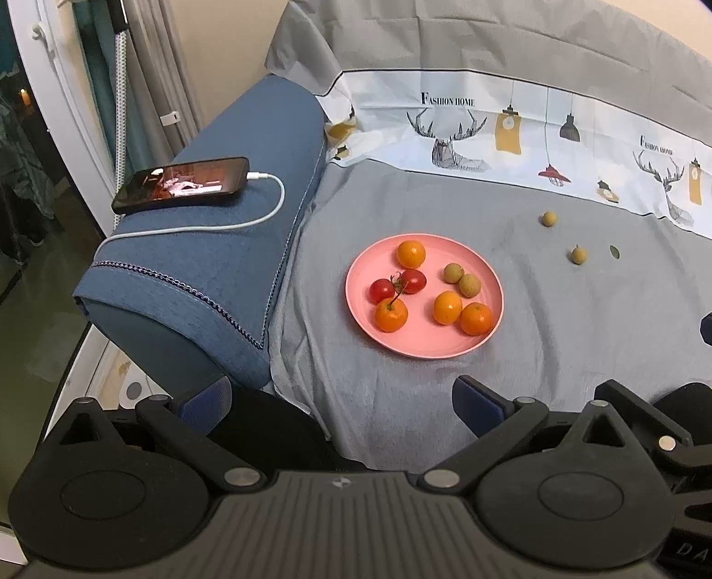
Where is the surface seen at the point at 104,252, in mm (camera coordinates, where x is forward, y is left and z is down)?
(280, 259, -39)

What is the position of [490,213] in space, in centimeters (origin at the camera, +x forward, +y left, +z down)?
(55.1, -23.5, -13.3)

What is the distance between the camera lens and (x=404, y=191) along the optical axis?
23.23 inches

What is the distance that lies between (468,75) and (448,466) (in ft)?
2.568

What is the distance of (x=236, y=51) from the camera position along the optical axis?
78.9 centimetres

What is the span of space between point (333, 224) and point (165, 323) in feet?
1.045

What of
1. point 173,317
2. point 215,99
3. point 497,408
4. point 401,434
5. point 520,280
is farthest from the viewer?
point 215,99

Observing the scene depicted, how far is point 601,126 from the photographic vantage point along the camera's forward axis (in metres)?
0.607

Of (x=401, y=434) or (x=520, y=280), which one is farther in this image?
(x=520, y=280)

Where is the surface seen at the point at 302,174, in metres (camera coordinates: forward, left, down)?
(0.518, 0.084, -0.184)

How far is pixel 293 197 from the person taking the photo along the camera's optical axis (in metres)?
0.480

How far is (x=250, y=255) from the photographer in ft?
1.125

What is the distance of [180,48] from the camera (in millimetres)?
753

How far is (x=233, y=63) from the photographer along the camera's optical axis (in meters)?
0.822

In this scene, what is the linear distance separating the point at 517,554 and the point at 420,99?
80.6cm

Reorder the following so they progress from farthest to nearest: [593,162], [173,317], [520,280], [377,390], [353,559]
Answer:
[593,162], [520,280], [377,390], [173,317], [353,559]

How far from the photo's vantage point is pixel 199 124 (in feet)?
3.113

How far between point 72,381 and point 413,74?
1.247m

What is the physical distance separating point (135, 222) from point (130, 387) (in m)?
0.747

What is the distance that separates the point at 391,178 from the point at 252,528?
624mm

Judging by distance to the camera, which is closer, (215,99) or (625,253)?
(625,253)

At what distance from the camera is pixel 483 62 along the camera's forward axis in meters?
0.589

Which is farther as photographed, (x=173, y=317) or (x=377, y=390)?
(x=377, y=390)
